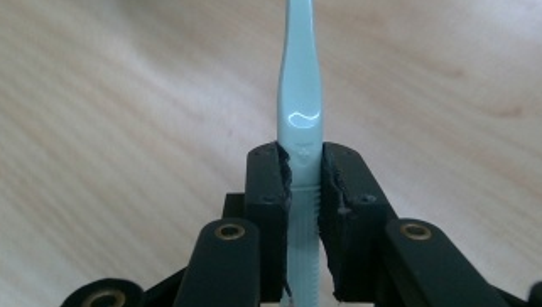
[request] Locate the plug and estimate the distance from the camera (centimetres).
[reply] I can't spot any plug.
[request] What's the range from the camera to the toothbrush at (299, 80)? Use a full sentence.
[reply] The camera sees the toothbrush at (299, 80) at a depth of 9.5 centimetres.
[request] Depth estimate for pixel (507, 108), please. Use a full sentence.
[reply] The camera is separated from pixel (507, 108) by 18.4 centimetres.
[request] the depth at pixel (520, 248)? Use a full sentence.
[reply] The distance between the lens and pixel (520, 248) is 16.6 centimetres.
